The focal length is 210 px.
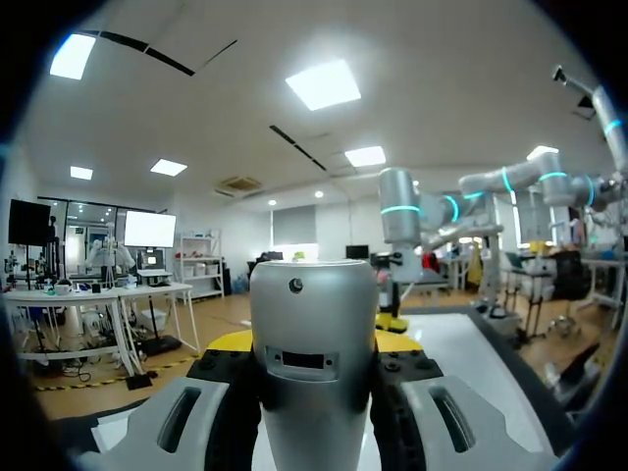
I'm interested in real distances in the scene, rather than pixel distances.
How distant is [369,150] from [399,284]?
10.047 ft

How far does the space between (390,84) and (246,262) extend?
209.58 inches

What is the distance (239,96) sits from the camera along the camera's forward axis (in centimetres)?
168.1

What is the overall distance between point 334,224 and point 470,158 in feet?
11.876

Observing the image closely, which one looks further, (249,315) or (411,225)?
(249,315)

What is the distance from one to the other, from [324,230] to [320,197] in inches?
33.37

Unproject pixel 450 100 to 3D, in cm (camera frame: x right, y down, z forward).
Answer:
(151.9, -163.6, 160.5)

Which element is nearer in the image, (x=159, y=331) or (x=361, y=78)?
(x=361, y=78)

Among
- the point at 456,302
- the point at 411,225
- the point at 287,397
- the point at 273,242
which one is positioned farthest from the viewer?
the point at 273,242

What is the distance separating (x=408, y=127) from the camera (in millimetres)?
2321

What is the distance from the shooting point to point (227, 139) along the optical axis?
248.8cm

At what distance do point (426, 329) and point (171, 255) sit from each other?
5059mm

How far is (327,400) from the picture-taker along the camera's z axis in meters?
0.063

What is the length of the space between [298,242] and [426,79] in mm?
4808

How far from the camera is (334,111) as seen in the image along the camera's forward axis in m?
2.101

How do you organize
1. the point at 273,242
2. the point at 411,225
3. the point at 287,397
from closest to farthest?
the point at 287,397 < the point at 411,225 < the point at 273,242

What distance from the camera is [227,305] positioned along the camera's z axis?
3.777 metres

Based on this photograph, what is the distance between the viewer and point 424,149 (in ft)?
9.500

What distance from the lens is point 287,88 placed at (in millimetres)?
1674

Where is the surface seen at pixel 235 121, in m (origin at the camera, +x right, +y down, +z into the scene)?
(-1.020, -1.499, 2.102)

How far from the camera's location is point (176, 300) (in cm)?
371.9

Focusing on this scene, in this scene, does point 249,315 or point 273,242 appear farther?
point 273,242

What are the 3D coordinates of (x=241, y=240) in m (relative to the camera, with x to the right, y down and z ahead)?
(-2.140, -0.049, 5.525)
